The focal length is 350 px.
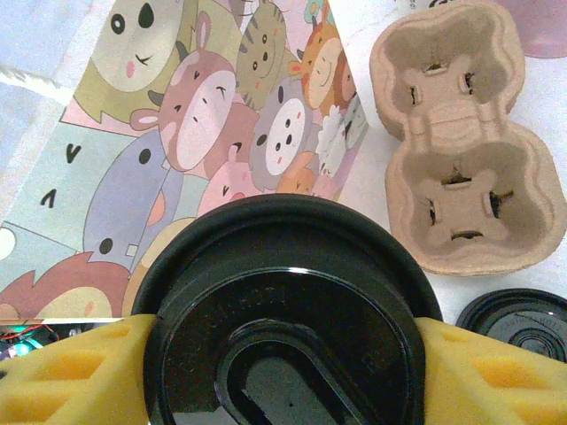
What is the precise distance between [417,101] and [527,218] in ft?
0.442

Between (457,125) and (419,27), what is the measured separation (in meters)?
0.098

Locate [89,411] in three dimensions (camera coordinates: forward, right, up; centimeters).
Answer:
(6.1, -3.4, -3.5)

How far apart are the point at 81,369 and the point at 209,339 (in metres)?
0.026

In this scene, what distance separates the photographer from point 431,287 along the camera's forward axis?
9.1 cm

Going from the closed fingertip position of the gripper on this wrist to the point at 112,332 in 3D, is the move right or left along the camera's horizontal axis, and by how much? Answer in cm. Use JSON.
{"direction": "left", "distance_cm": 4.1}

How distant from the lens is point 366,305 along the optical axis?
0.248ft

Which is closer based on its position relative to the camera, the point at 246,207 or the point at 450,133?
the point at 246,207

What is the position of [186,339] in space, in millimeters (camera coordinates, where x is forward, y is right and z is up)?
(77, -21, -28)

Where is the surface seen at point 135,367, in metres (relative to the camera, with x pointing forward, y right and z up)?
(0.077, -0.033, -0.035)

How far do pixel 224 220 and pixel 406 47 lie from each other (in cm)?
28.0

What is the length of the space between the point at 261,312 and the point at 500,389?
1.88 inches

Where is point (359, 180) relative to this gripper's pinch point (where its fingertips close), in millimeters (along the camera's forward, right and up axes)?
(249, 75, 65)

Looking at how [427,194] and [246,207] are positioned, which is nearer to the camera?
[246,207]

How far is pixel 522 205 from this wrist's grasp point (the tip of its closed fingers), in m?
0.211

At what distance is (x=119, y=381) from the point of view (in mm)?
71

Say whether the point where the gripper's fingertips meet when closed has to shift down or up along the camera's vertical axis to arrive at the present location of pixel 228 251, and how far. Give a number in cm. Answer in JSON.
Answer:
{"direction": "up", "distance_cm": 2.5}

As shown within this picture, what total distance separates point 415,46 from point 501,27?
2.46 inches

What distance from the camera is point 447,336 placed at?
0.080 m

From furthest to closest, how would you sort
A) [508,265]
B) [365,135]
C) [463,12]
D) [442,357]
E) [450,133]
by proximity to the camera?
[365,135]
[463,12]
[450,133]
[508,265]
[442,357]

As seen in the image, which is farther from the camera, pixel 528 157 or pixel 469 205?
pixel 469 205

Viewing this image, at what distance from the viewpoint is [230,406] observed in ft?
0.254

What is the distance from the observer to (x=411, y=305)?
92mm

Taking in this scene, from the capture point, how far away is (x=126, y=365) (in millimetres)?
72

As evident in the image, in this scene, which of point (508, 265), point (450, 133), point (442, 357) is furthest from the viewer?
point (450, 133)

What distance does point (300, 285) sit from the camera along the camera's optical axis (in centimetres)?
7.6

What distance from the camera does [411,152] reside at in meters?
0.260
